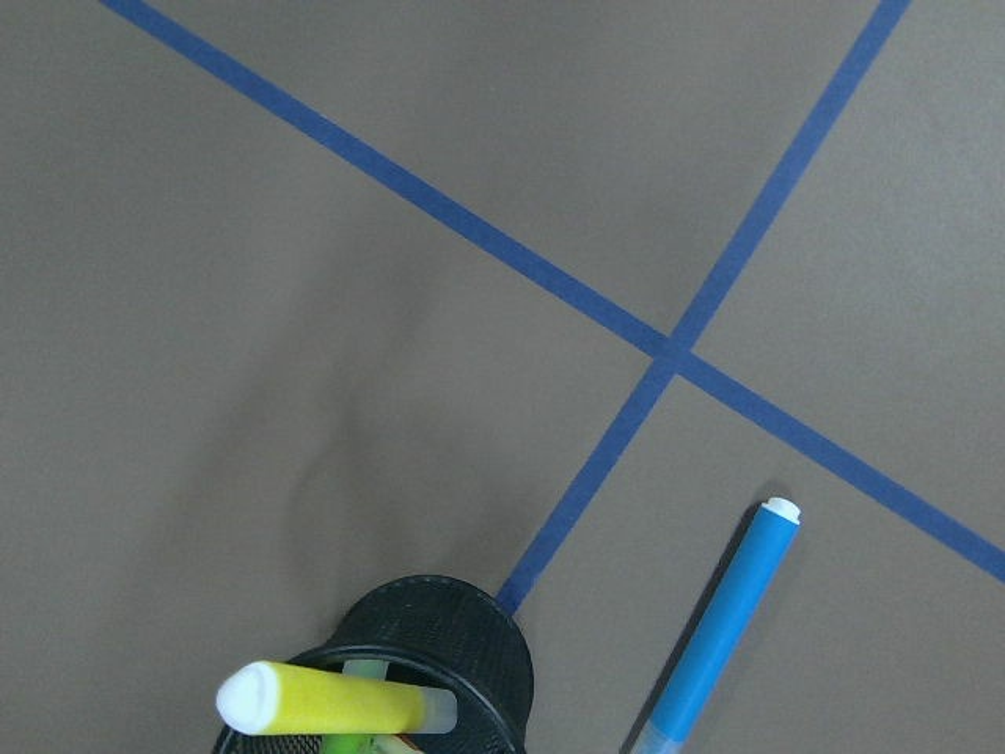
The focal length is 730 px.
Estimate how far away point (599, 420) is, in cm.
28.6
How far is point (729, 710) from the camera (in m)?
0.280
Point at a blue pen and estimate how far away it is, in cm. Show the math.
Location: (773, 530)
Edges: (699, 621), (736, 640)
Apparent size = √((736 - 699)² + (640 - 621)²) = 42 px
Physical size ≈ 1.5 cm
Depth = focal length × physical size / apparent size = 730 × 1.5 / 42 = 26.1 cm
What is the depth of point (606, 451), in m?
0.286
